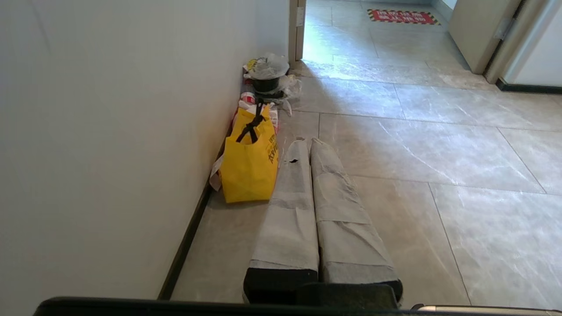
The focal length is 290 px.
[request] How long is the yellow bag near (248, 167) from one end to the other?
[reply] 29.9 cm
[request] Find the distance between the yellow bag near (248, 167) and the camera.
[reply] 82.3 cm
